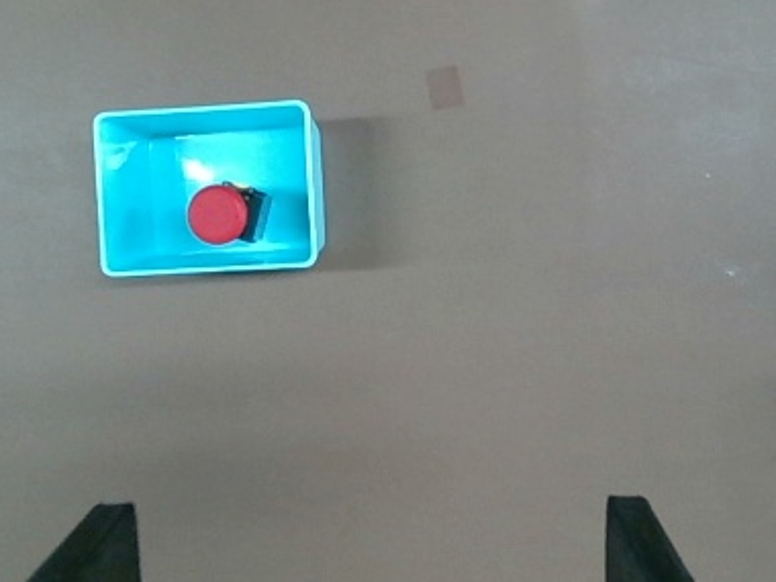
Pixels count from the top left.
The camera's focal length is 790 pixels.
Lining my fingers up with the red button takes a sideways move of 12.1 cm to the left.
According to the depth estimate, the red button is 49.8 cm from the camera.
